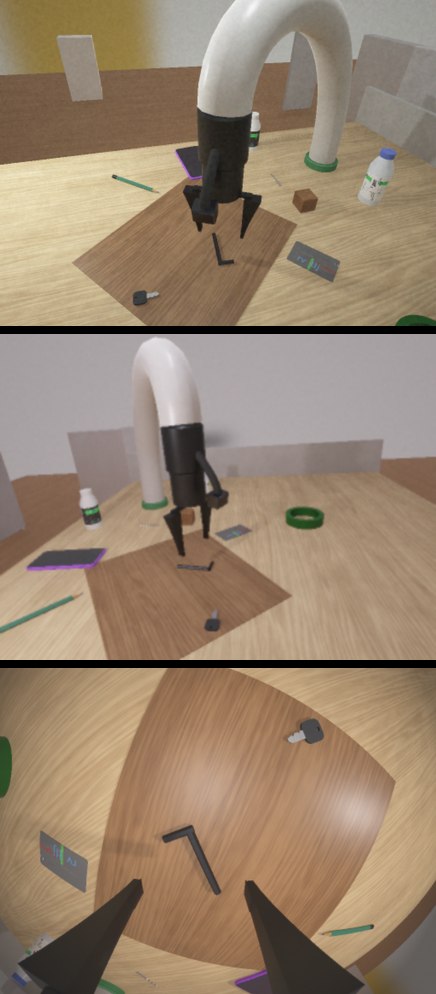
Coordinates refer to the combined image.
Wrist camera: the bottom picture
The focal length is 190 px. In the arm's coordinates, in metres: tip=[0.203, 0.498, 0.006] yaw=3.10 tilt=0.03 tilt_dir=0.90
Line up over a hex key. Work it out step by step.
Hex key: pixel (198, 853)
Going straight down, the gripper lands at: (197, 856)
Error right in the picture ≈ 0.002 m
Error up in the picture ≈ 0.007 m
Picture right, in the arm's axes = (cos(yaw), sin(yaw)) = (cos(3.10), sin(3.10)) = (-0.999, 0.042)
Picture up, in the arm's axes = (-sin(yaw), cos(yaw)) = (-0.042, -0.999)
Move = error right · picture right + error up · picture up = 0.002 · (-0.999, 0.042) + 0.007 · (-0.042, -0.999) = (-0.002, -0.007) m
Target = tip + move = (0.203, 0.498) + (-0.002, -0.007) = (0.201, 0.491) m
Distance to move = √((-0.002)² + (-0.007)²) = 0.007 m
Already lined up (within 0.02 m)? 0.007 < 0.02, so yes
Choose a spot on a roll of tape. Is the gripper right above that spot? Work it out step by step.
Roll of tape: pixel (3, 767)
Going straight down, the gripper lands at: (197, 856)
Error right in the picture ≈ -0.269 m
Error up in the picture ≈ 0.108 m
Picture right, in the arm's axes = (cos(yaw), sin(yaw)) = (cos(3.10), sin(3.10)) = (-0.999, 0.042)
Picture up, in the arm's axes = (-sin(yaw), cos(yaw)) = (-0.042, -0.999)
Move = error right · picture right + error up · picture up = -0.269 · (-0.999, 0.042) + 0.108 · (-0.042, -0.999) = (0.264, -0.119) m
Target = tip + move = (0.203, 0.498) + (0.264, -0.119) = (0.467, 0.379) m
Distance to move = √(0.264² + (-0.119)²) = 0.290 m
Lined up (within 0.02 m)? 0.290 ≥ 0.02, so no
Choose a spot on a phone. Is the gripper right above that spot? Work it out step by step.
Phone: pixel (256, 986)
Going straight down, the gripper lands at: (197, 856)
Error right in the picture ≈ 0.096 m
Error up in the picture ≈ -0.259 m
Picture right, in the arm's axes = (cos(yaw), sin(yaw)) = (cos(3.10), sin(3.10)) = (-0.999, 0.042)
Picture up, in the arm's axes = (-sin(yaw), cos(yaw)) = (-0.042, -0.999)
Move = error right · picture right + error up · picture up = 0.096 · (-0.999, 0.042) + (-0.259) · (-0.042, -0.999) = (-0.085, 0.263) m
Target = tip + move = (0.203, 0.498) + (-0.085, 0.263) = (0.118, 0.761) m
Distance to move = √((-0.085)² + 0.263²) = 0.276 m
Lined up (within 0.02 m)? 0.276 ≥ 0.02, so no
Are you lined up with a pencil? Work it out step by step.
Pencil: pixel (349, 931)
Going straight down, the gripper lands at: (197, 856)
Error right in the picture ≈ 0.233 m
Error up in the picture ≈ -0.146 m
Picture right, in the arm's axes = (cos(yaw), sin(yaw)) = (cos(3.10), sin(3.10)) = (-0.999, 0.042)
Picture up, in the arm's axes = (-sin(yaw), cos(yaw)) = (-0.042, -0.999)
Move = error right · picture right + error up · picture up = 0.233 · (-0.999, 0.042) + (-0.146) · (-0.042, -0.999) = (-0.227, 0.156) m
Target = tip + move = (0.203, 0.498) + (-0.227, 0.156) = (-0.024, 0.654) m
Distance to move = √((-0.227)² + 0.156²) = 0.275 m
Lined up (within 0.02 m)? 0.275 ≥ 0.02, so no
